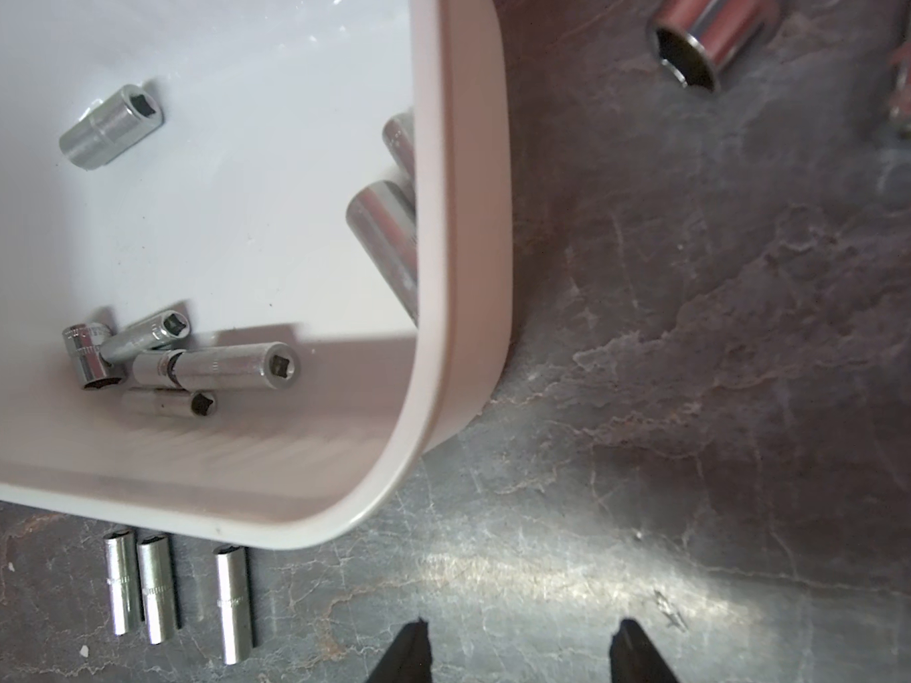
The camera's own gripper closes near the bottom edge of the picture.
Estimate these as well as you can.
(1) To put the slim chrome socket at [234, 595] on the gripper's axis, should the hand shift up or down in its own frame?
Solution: Down.
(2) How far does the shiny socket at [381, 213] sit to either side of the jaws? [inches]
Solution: 1.7 inches to the left.
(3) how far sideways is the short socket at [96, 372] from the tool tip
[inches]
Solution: 7.5 inches to the left.
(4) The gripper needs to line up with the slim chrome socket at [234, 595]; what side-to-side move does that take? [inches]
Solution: 4.8 inches to the left.
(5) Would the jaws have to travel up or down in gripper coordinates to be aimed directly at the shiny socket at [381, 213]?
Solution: Up.
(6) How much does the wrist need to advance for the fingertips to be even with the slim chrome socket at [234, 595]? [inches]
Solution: 2.9 inches.
